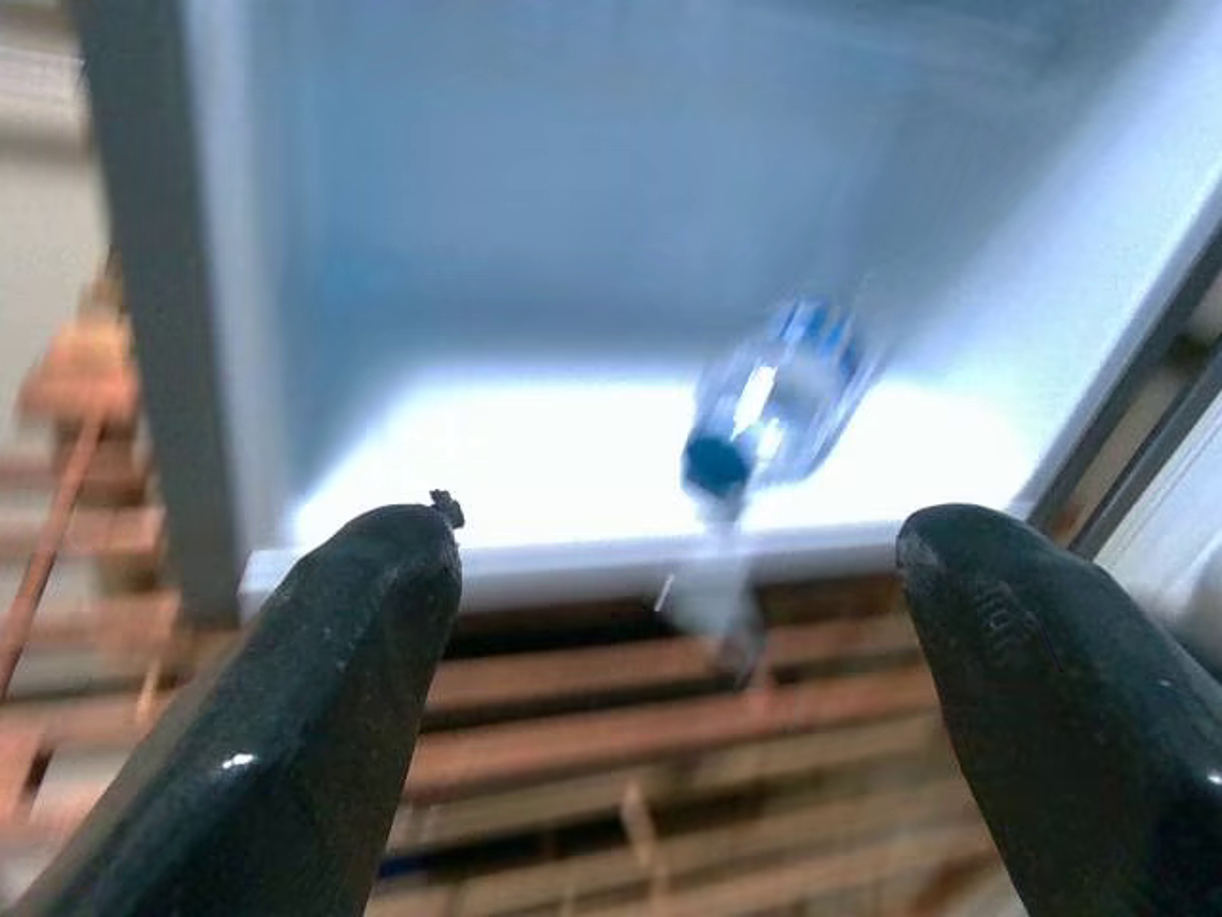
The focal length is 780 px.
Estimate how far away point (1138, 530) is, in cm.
34.9
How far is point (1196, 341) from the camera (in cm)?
32.9
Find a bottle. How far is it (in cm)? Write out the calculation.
Position in the image: (774, 402)
Edge pixels: (730, 355), (820, 459)
Span in the image = √((820 - 730)² + (459 - 355)²) = 138 px
Actual span ≈ 6.7 cm
Distance from the camera = focal length · actual span / span in the image = 780 · 6.7 / 138 = 37.9 cm
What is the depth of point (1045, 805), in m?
0.071
